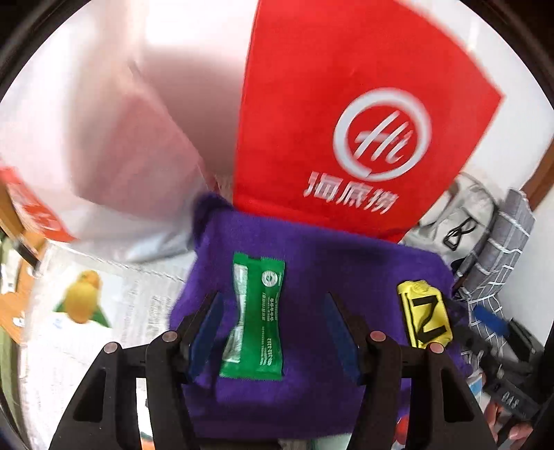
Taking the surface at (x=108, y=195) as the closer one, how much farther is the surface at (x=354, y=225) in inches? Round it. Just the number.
5
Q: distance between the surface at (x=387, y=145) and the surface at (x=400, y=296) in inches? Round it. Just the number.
8
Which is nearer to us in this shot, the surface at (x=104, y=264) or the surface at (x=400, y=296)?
surface at (x=104, y=264)
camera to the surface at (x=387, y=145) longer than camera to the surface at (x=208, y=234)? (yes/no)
No
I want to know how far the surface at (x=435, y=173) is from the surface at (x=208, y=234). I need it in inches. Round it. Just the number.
9
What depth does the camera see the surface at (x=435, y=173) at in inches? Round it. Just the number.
6
